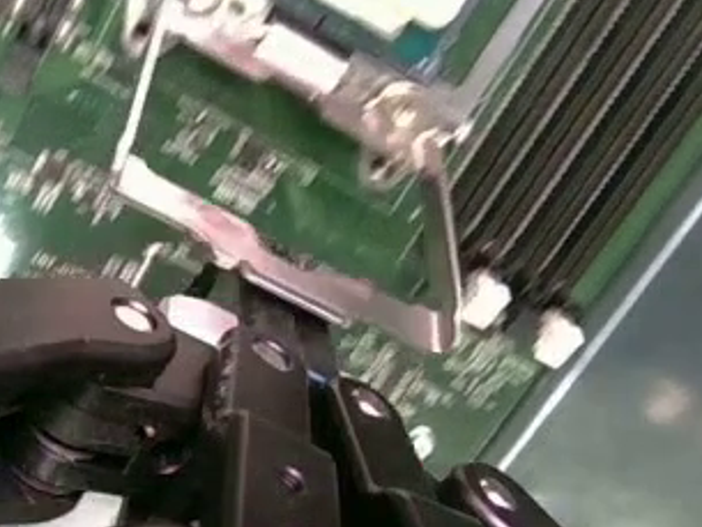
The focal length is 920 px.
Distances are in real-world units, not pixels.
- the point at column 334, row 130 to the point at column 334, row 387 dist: 3.1 inches
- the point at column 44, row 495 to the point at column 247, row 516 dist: 1.3 inches
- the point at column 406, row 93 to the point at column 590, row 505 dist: 3.7 inches
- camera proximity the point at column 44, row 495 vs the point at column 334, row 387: The point at column 44, row 495
